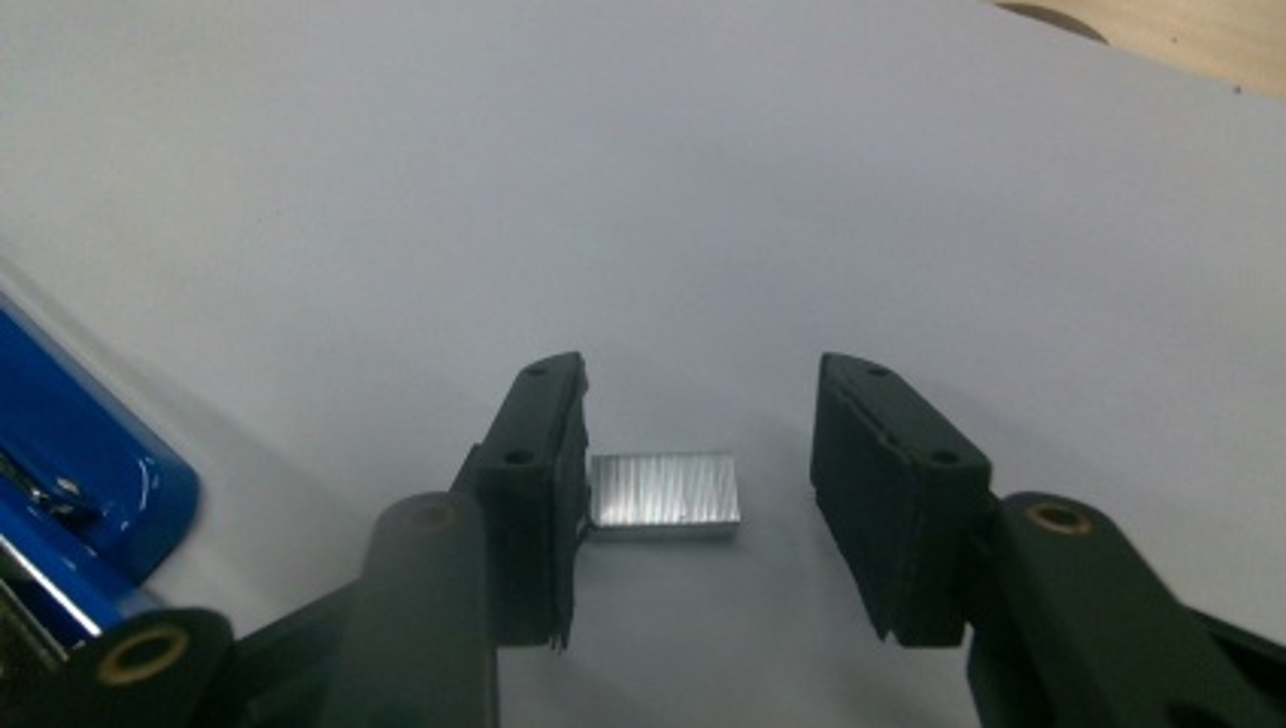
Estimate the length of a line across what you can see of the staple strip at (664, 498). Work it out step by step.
Actual size: about 1.4 cm
Edge pixels: (664, 453), (664, 538)
Apparent size = 538 - 453 = 85 px
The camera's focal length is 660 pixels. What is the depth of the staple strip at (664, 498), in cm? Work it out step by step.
Distance from the camera = focal length * actual size / apparent size = 660 * 1.4 / 85 = 10.9 cm
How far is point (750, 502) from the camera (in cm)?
11.3
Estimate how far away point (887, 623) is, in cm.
7.2
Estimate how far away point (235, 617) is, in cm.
10.6
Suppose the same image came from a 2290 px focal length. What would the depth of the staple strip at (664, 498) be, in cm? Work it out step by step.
Distance from the camera = focal length * actual size / apparent size = 2290 * 1.4 / 85 = 37.7 cm
